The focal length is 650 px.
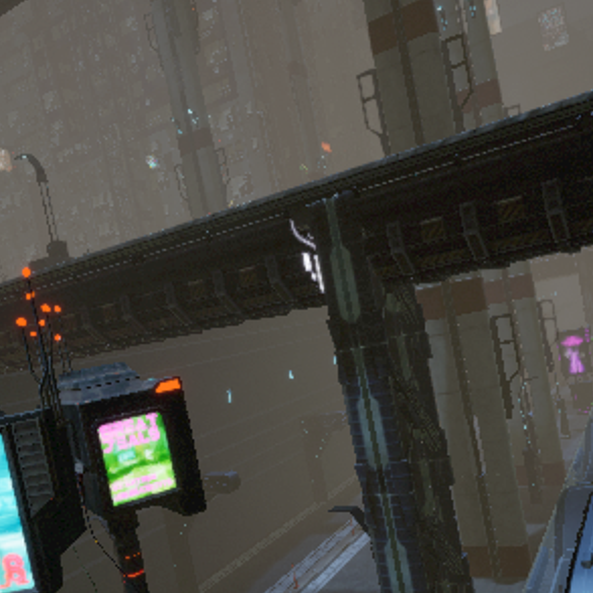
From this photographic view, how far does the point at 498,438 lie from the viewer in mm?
21167

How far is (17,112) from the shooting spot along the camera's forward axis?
74.0 metres

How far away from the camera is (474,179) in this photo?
11.1 metres

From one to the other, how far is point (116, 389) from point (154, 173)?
6079 cm

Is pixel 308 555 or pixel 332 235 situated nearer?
pixel 332 235

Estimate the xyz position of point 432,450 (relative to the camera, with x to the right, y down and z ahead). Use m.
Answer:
(3.15, 3.64, 14.81)

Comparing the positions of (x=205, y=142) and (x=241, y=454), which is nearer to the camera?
(x=241, y=454)

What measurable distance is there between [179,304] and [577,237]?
8.08 meters

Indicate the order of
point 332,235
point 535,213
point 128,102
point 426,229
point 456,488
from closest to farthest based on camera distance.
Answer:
point 535,213 < point 426,229 < point 332,235 < point 456,488 < point 128,102

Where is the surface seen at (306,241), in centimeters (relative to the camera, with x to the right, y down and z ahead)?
(19, -101, 1320)

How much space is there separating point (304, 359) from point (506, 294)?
1235cm

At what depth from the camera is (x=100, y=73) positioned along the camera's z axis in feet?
212

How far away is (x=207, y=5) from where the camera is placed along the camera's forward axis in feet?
202

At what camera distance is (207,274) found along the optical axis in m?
14.5

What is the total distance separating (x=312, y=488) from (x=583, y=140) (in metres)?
28.3

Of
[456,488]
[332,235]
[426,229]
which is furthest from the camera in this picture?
[456,488]

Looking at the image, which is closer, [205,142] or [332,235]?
[332,235]

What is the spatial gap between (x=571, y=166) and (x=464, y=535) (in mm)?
15201

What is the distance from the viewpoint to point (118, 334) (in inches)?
619

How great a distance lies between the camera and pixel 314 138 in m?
56.0

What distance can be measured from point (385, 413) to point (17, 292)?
394 inches

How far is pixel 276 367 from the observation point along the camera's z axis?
35.0m

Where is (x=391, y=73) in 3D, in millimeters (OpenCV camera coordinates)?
(3117, -7182, 22508)
